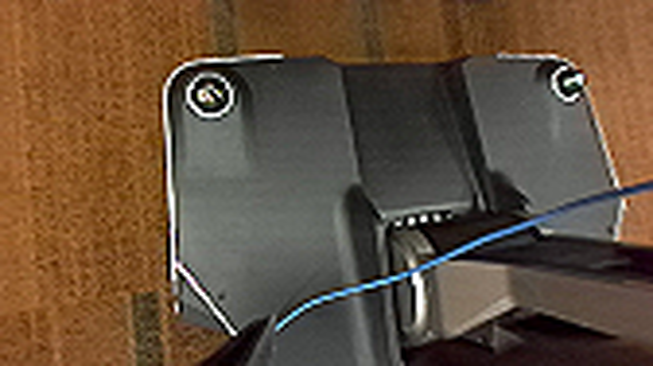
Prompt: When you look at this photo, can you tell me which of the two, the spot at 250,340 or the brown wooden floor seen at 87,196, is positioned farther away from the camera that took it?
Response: The brown wooden floor seen at 87,196 lies farther out.

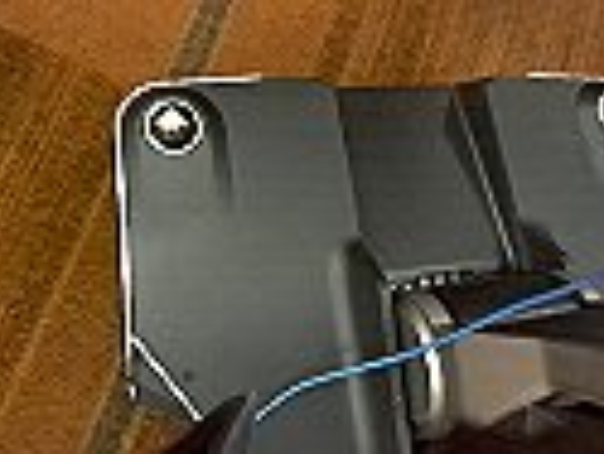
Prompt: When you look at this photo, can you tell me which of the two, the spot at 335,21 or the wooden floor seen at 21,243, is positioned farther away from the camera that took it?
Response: The spot at 335,21 lies farther out.

